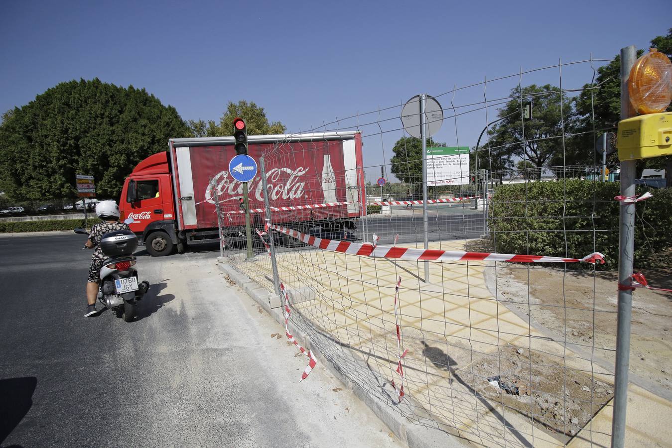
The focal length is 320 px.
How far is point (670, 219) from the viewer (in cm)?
471

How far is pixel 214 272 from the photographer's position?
733 centimetres

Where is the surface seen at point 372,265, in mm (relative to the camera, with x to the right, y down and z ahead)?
(754, 862, 6711)

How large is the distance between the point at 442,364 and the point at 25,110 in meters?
29.9

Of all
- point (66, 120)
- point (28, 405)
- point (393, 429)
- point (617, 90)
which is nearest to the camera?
point (617, 90)

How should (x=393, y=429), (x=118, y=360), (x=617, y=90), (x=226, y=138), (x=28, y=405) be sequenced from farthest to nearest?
(x=226, y=138) > (x=118, y=360) > (x=28, y=405) > (x=393, y=429) > (x=617, y=90)

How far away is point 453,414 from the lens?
7.27 feet

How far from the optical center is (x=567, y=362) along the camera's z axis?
2.74m

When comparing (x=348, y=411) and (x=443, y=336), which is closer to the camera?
(x=348, y=411)

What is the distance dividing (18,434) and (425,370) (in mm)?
3107

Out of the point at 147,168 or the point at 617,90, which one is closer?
the point at 617,90

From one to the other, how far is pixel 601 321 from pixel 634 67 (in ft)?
10.5

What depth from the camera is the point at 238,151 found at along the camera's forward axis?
6539mm

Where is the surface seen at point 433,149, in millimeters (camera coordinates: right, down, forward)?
(1256, -958, 4164)

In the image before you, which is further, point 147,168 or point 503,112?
point 147,168

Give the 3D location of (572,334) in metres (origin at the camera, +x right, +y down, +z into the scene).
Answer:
(2.39, 1.12, 3.27)

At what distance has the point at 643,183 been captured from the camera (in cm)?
478

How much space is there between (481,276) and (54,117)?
26.7 meters

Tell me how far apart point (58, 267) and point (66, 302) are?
3.87m

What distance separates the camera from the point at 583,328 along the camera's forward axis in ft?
11.1

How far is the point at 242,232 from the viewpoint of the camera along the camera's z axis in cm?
843

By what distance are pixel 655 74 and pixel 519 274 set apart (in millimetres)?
4766

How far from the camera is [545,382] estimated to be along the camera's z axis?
2.53 meters
